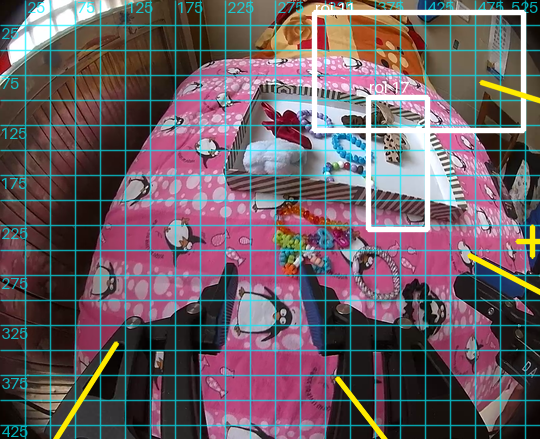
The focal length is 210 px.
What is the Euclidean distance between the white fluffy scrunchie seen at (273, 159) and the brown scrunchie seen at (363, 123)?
7.6 inches

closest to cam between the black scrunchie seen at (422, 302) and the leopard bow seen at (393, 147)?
the black scrunchie

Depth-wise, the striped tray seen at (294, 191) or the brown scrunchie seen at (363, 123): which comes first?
the striped tray

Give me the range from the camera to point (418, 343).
2.0 inches

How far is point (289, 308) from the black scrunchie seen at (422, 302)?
5.8 inches

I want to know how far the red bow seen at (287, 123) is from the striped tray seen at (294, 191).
4.3 inches

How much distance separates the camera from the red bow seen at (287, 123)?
10.5 inches

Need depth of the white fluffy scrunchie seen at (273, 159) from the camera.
7.5 inches

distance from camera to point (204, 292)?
3.6 inches

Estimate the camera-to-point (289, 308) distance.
7.1 inches

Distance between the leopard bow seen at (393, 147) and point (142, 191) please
14.3 inches

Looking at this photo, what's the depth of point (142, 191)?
9.7 inches

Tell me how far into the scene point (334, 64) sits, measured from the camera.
15.3 inches

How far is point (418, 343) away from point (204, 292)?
3.7 inches

